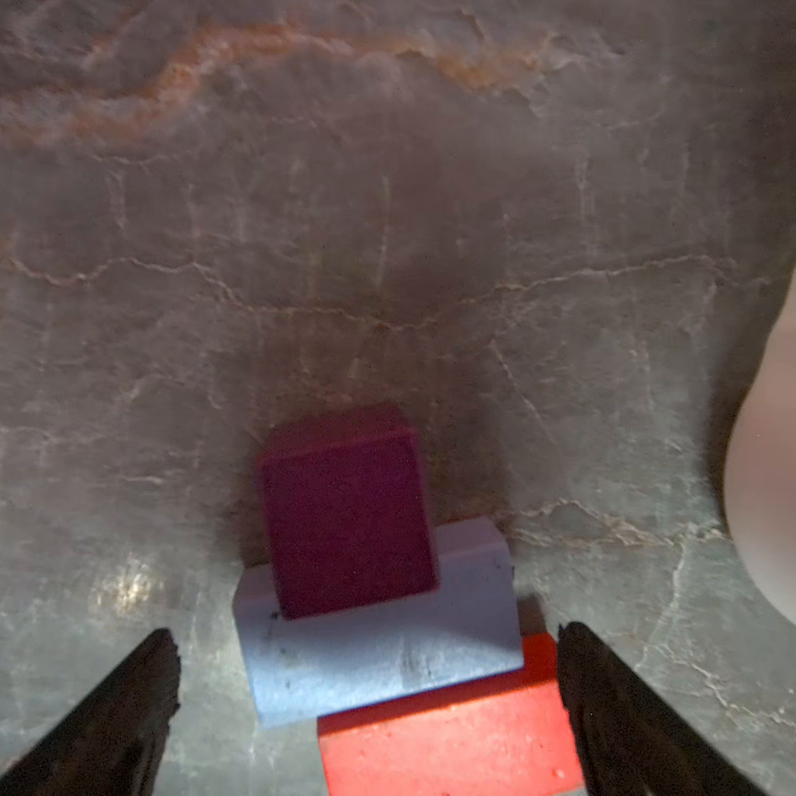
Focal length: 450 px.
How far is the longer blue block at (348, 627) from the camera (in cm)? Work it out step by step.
Actual span ≈ 5.9 cm
Opposite edges: (242, 652), (513, 591)
Apparent span = √((513 − 242)² + (652 − 591)²) = 278 px
Distance from the camera = focal length × actual span ÷ apparent span = 450 × 5.9 ÷ 278 = 9.6 cm
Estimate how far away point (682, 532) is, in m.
0.115
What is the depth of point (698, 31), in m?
0.099
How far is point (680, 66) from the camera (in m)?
0.100
